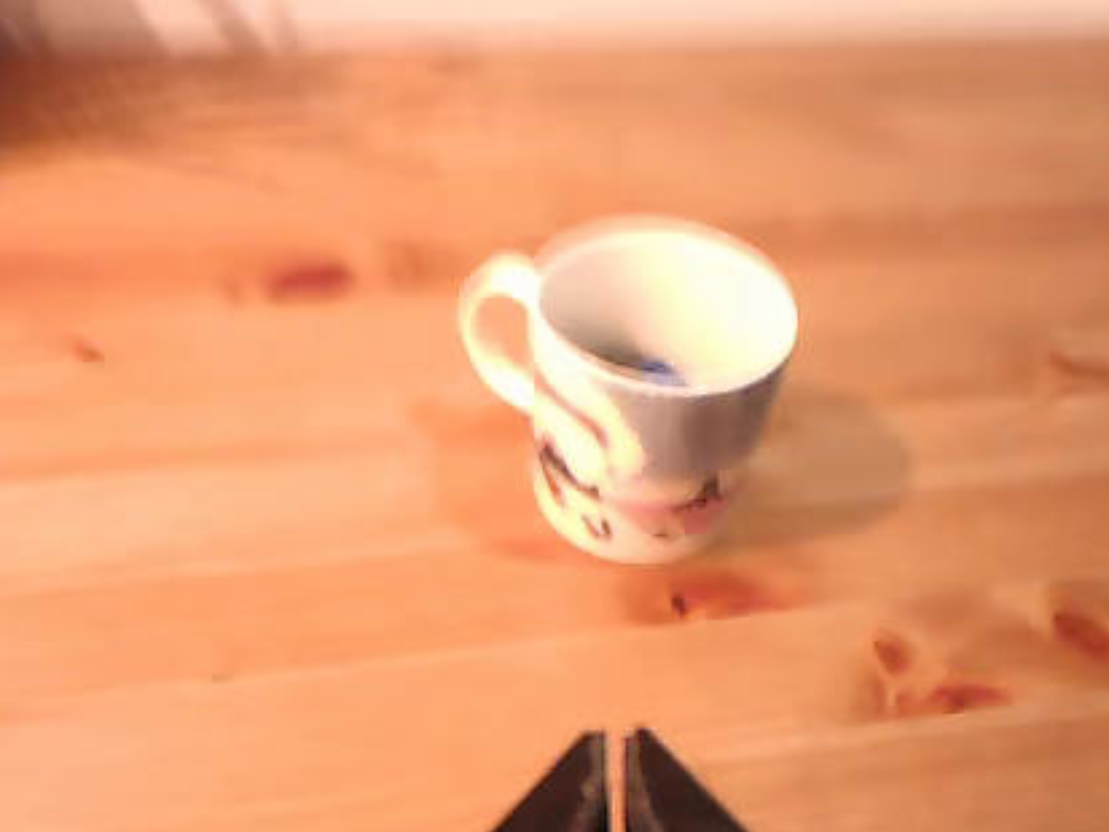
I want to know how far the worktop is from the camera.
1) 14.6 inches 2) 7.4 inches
1
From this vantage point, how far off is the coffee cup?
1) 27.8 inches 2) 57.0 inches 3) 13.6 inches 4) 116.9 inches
3
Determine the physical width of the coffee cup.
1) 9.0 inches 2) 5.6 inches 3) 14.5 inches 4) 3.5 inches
4
